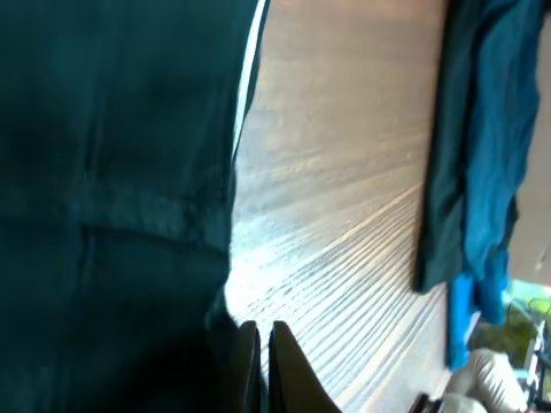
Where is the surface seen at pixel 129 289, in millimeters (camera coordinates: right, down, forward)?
(-44, 25, 111)

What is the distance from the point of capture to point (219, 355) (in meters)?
0.135

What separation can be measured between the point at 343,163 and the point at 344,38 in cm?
6.5

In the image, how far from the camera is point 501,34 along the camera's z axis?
0.318 m

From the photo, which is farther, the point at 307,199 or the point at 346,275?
the point at 346,275

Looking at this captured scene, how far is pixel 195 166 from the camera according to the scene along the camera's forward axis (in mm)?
125

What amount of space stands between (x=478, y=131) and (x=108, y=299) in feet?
1.075

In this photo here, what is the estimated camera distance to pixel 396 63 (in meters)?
0.243

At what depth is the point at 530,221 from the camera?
2.005 ft

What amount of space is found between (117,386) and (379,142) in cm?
19.2

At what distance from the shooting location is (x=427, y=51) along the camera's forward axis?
0.925 feet

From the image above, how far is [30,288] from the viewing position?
93 millimetres

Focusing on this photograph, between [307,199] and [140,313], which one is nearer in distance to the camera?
[140,313]

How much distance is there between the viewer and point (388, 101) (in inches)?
9.43

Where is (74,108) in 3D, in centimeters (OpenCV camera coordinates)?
(-5.2, -2.5, 9.5)

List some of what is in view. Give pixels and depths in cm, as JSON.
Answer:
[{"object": "black fabric", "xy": [61, 207], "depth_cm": 9.5}]

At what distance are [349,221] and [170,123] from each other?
0.427 feet

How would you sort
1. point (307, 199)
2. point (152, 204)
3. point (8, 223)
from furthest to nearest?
1. point (307, 199)
2. point (152, 204)
3. point (8, 223)
